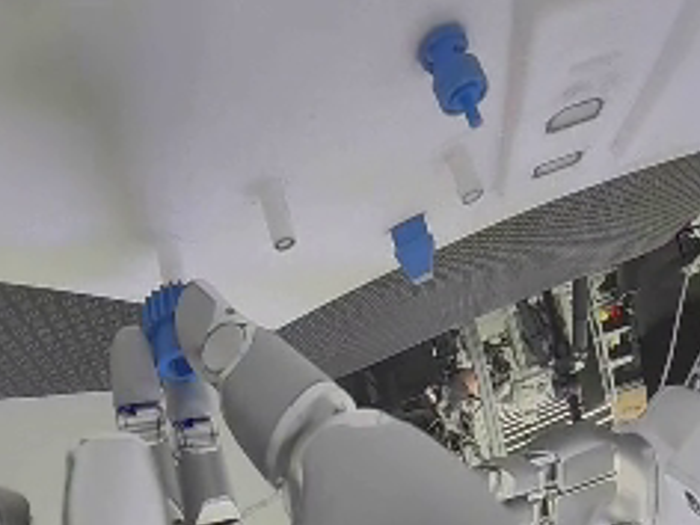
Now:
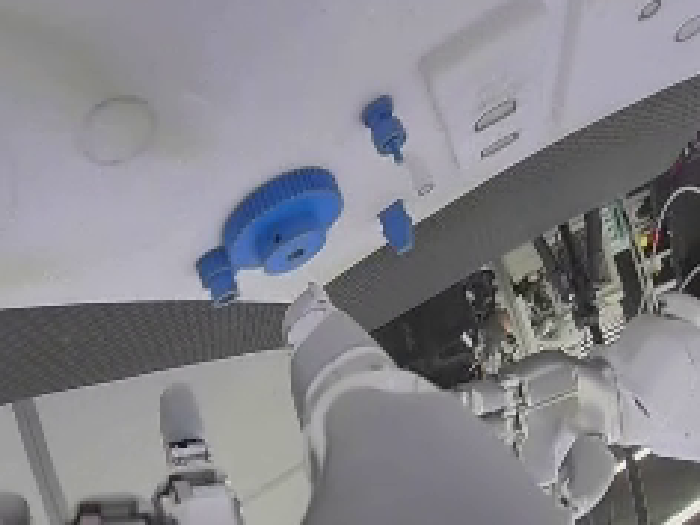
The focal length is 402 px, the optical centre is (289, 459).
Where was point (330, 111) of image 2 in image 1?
[386, 11]
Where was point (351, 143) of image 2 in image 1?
[396, 92]
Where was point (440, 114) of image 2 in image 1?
[519, 87]
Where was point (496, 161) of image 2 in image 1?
[546, 187]
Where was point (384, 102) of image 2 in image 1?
[455, 31]
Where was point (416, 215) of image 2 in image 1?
[442, 236]
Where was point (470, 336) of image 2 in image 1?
[434, 392]
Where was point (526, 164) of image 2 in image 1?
[560, 204]
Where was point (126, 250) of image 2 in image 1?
[26, 195]
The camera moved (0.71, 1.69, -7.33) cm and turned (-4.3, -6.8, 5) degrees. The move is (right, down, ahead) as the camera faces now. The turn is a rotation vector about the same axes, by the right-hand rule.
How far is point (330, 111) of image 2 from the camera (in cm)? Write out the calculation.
In image 1: (386, 11)
Lens distortion: too large to triangulate
Estimated depth ≈ 13.5 cm
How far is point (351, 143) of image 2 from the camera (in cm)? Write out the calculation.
In image 1: (396, 92)
Lens distortion: too large to triangulate
Estimated depth ≈ 16.2 cm
